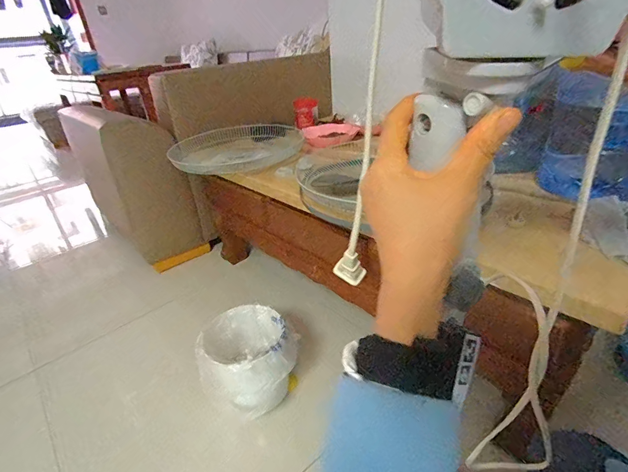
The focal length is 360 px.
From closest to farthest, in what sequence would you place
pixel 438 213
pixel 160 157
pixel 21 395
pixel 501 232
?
1. pixel 438 213
2. pixel 501 232
3. pixel 21 395
4. pixel 160 157

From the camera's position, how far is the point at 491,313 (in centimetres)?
68.1

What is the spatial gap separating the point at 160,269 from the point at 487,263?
4.590 feet

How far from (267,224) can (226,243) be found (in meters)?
0.524

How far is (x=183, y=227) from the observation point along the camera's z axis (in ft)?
5.228

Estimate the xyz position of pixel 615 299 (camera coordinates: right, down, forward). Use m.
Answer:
(0.411, 0.087, 0.487)

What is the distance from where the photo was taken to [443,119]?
0.227 metres

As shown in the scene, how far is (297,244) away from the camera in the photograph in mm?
1067

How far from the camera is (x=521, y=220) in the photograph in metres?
0.685

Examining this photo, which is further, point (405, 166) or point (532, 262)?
point (532, 262)

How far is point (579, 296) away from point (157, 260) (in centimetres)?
151.1

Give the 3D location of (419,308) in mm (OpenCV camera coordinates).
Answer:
(62, 43, 210)

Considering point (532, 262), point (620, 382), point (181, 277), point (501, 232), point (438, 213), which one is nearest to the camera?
point (438, 213)

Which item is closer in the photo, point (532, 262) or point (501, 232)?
point (532, 262)

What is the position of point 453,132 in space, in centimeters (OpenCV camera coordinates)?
(8.9, -6.6, 22.8)

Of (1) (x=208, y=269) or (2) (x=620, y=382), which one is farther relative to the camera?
(1) (x=208, y=269)

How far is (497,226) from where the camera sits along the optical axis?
2.234 ft

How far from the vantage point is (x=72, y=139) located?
210.8 cm

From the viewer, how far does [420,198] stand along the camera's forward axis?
0.213 meters

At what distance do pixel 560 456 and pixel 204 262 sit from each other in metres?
1.421

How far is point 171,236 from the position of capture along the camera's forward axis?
5.210 feet

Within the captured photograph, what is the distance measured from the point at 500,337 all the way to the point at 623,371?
0.473m

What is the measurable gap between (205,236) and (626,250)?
145.4 cm
